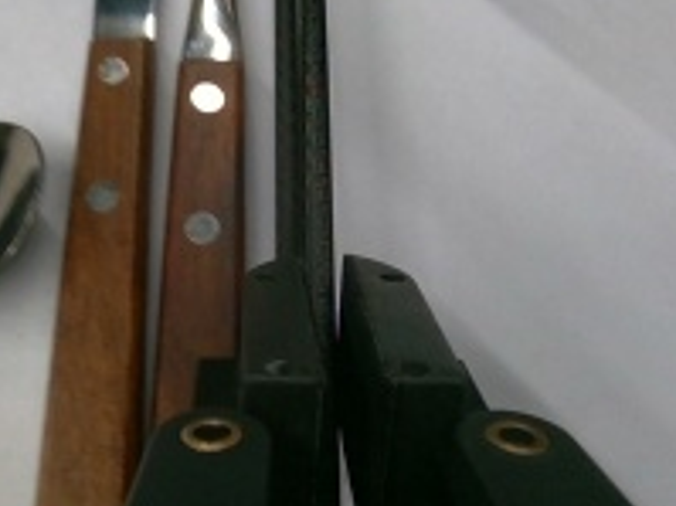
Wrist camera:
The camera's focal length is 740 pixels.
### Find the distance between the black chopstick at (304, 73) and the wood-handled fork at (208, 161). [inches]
About 1.0in, straight-line.

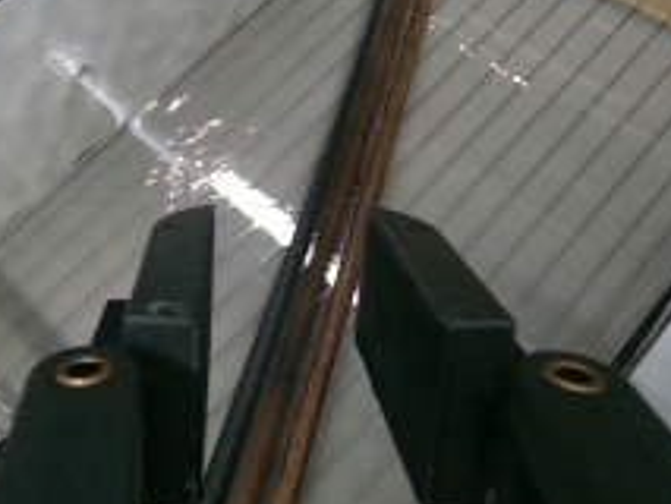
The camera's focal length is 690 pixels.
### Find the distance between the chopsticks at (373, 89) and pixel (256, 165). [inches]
About 1.8in, straight-line.

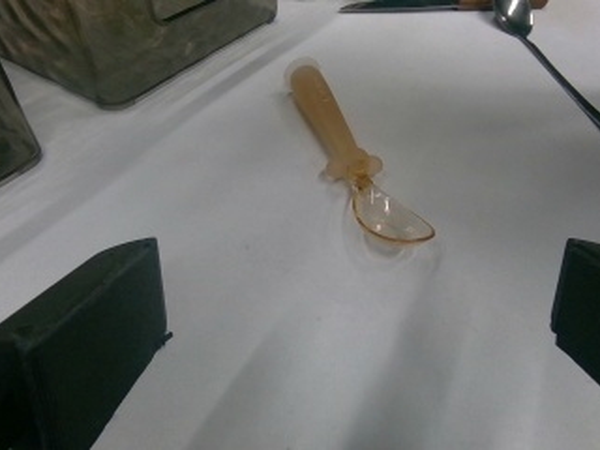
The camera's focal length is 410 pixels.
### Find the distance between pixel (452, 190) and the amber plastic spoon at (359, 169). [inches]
About 1.9in, straight-line.

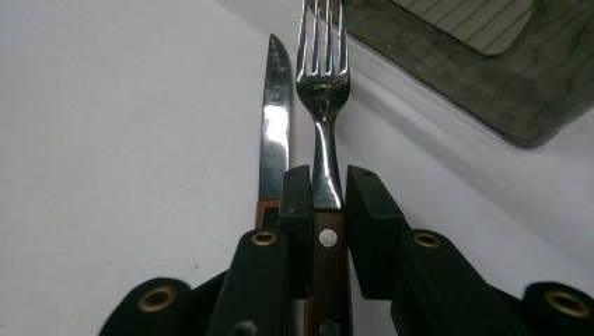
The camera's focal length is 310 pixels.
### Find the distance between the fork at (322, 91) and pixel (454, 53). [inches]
About 2.4in, straight-line.

